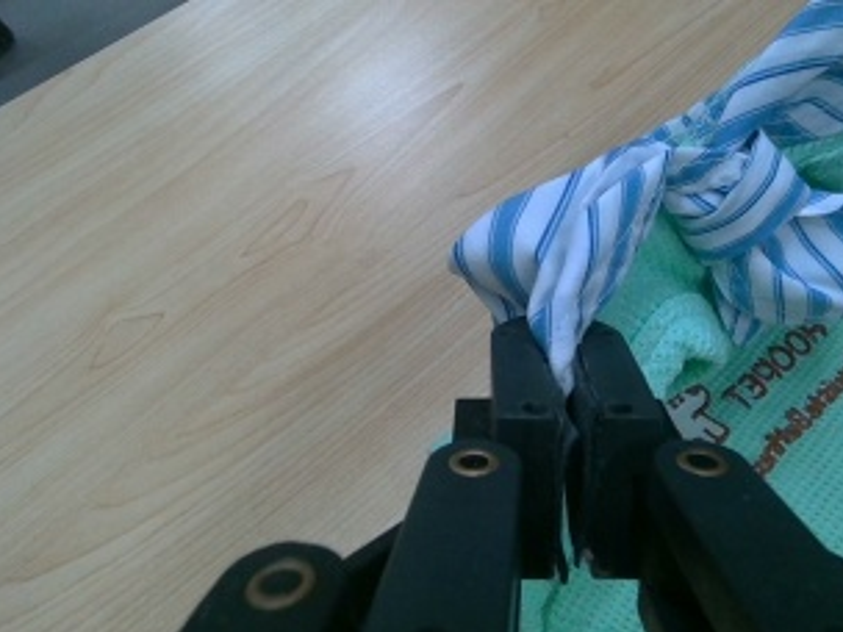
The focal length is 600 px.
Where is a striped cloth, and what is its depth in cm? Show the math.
Position in the image: (813, 256)
Opposite edges: (685, 118), (816, 320)
Apparent span = √((816 - 685)² + (320 - 118)²) = 241 px
Physical span ≈ 4.7 cm
Distance = focal length × physical span / apparent span = 600 × 4.7 / 241 = 11.7 cm
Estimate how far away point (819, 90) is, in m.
0.11
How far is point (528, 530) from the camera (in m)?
0.08
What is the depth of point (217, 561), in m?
0.18
